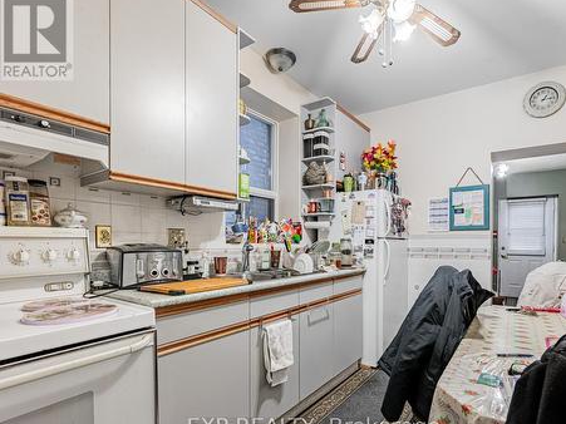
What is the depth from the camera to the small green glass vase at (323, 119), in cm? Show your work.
Edges: (322, 108), (322, 127)
True size parallel to the image plane ≈ 17.4 cm
Apparent size = 127 - 108 = 19 px
Focal length ≈ 310 px
Depth = focal length · true size / apparent size = 310 · 17.4 / 19 = 283.9 cm
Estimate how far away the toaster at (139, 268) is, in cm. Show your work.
Edges: (108, 268), (183, 258)
True size parallel to the image plane ≈ 37.5 cm
Apparent size = √((183 - 108)² + (268 - 258)²) = 76 px
Depth = focal length · true size / apparent size = 310 · 37.5 / 76 = 153.0 cm
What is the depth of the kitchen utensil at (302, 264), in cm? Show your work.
Edges: (293, 264), (313, 264)
True size parallel to the image plane ≈ 15.6 cm
Apparent size = 313 - 293 = 20 px
Depth = focal length · true size / apparent size = 310 · 15.6 / 20 = 241.8 cm
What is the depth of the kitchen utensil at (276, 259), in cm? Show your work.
Edges: (276, 250), (275, 268)
True size parallel to the image plane ≈ 14.8 cm
Apparent size = √((276 - 275)² + (268 - 250)²) = 18 px
Depth = focal length · true size / apparent size = 310 · 14.8 / 18 = 254.9 cm
